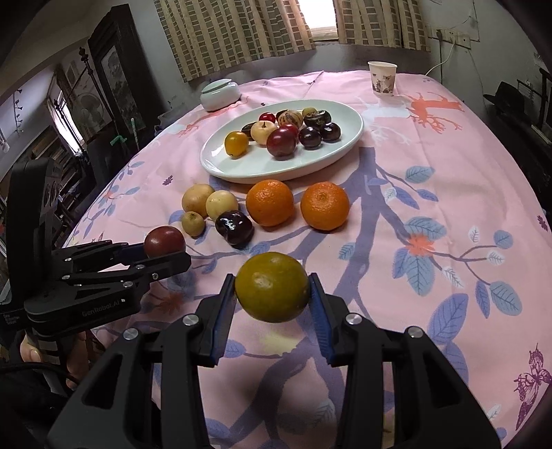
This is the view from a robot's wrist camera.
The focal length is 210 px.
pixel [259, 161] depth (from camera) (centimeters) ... 29.6
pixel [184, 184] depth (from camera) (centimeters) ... 31.9
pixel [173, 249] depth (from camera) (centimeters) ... 16.6
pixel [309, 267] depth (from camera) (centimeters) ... 17.5
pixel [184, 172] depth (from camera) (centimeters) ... 34.9
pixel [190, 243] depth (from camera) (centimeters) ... 22.9
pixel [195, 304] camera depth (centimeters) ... 17.3
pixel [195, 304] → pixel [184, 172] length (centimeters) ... 25.8
